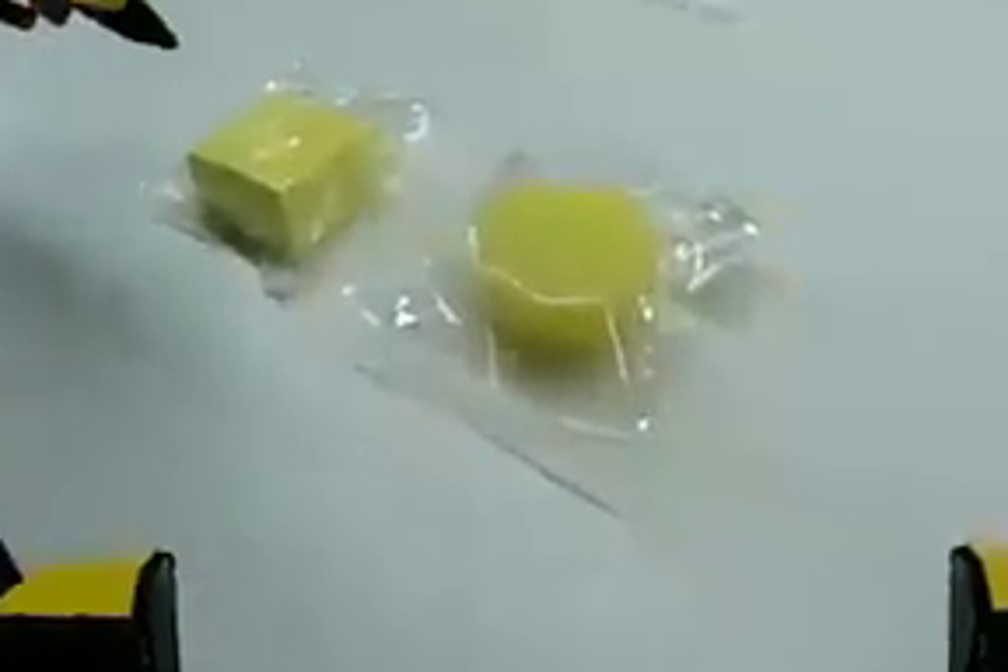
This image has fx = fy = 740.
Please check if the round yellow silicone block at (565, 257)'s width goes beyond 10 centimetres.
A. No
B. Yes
A. No
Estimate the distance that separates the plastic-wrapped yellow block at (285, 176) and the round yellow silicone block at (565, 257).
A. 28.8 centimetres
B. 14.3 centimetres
B. 14.3 centimetres
